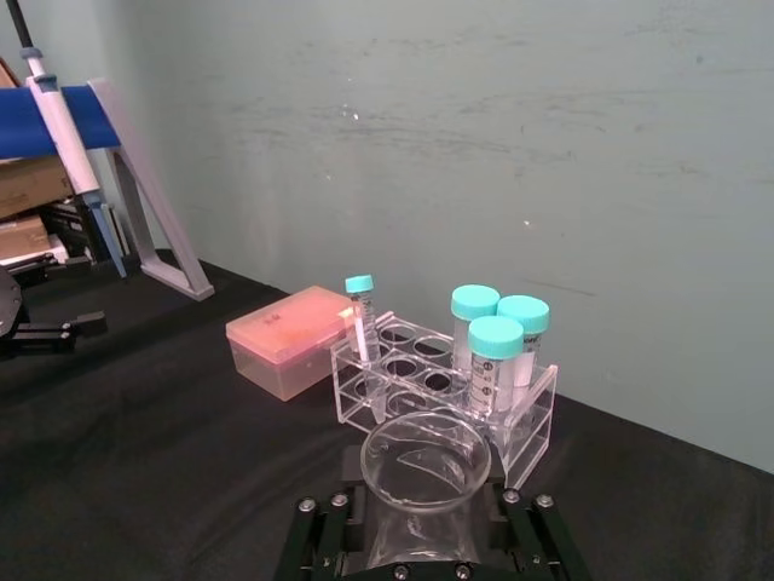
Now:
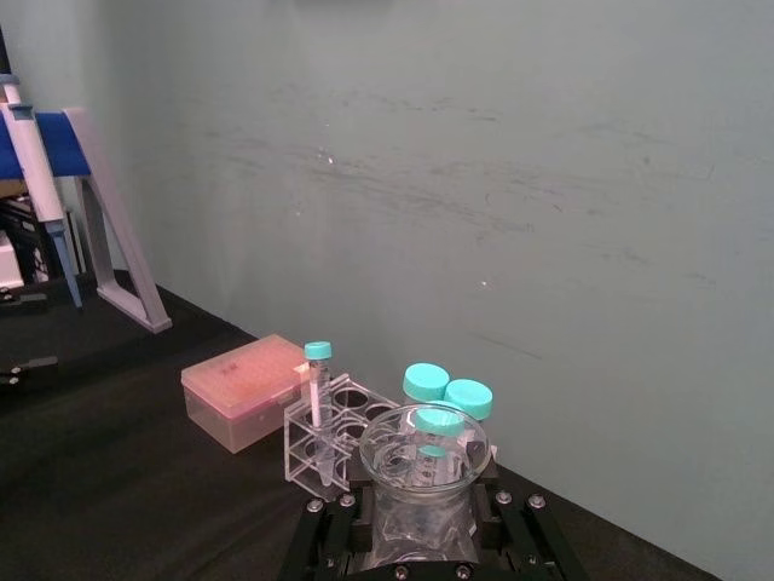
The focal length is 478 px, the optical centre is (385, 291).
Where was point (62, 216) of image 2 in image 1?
[98, 188]
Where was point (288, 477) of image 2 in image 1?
[341, 419]
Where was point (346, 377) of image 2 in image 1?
[391, 314]
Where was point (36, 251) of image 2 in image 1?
[86, 249]
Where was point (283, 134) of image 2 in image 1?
[306, 97]
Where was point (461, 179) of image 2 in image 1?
[493, 114]
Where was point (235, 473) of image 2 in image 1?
[287, 419]
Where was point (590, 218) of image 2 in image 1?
[638, 135]
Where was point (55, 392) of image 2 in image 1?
[109, 359]
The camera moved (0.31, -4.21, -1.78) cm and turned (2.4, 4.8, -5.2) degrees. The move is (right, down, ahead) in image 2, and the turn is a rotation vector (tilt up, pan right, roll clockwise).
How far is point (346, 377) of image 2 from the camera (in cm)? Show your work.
Same point in image 1: (391, 314)
Lens distortion: small
With the camera's turn undone = (391, 314) rotated by (-2.4, -4.8, 5.2) degrees = (348, 333)
Shift in y = 333 − 377 = -44 px
Pixels from centre = 333 − 291 = 42 px
Depth = (focal length × move down − pixels from centre × move ahead) ÷ shift = (478 × (-4.21) − 42 × (-1.78)) ÷ (-44) = (-2012.38 − (-74.76)) ÷ (-44) = -1937.62 ÷ (-44) = 44.0 cm
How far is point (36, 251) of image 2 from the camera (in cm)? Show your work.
Same point in image 1: (86, 249)
Lens distortion: small
With the camera's turn undone = (86, 249) rotated by (-2.4, -4.8, 5.2) degrees = (33, 237)
Shift in y = 237 − 251 = -14 px
Pixels from centre = 237 − 291 = -54 px
Depth = (focal length × move down − pixels from centre × move ahead) ÷ shift = (478 × (-4.21) − (-54) × (-1.78)) ÷ (-14) = (-2012.38 − 96.12) ÷ (-14) = -2108.5 ÷ (-14) = 150.6 cm
